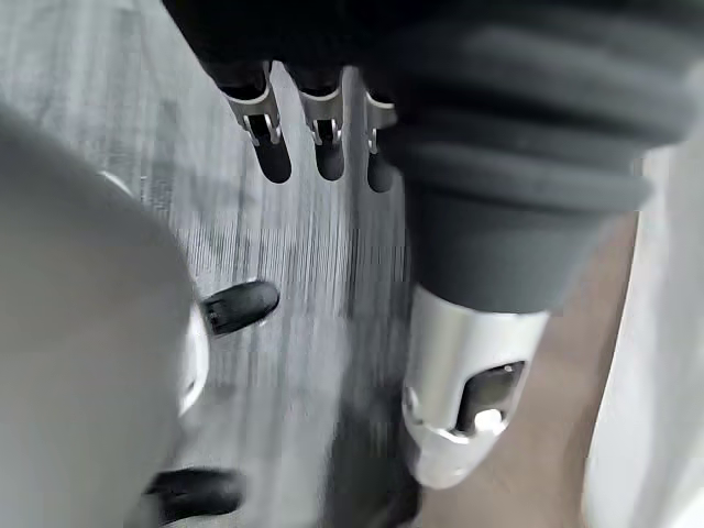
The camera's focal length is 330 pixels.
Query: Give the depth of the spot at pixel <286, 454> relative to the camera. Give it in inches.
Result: The depth is 23.2 inches.
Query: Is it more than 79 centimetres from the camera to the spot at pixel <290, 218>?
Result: nope
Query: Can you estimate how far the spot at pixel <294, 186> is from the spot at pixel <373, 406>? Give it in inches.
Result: It's about 17.5 inches.
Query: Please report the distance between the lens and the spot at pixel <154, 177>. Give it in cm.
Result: Depth: 54.2 centimetres.
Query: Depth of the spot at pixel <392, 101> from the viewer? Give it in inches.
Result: Around 2.4 inches.
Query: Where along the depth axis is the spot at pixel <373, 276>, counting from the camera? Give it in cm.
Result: Roughly 65.6 centimetres from the viewpoint.
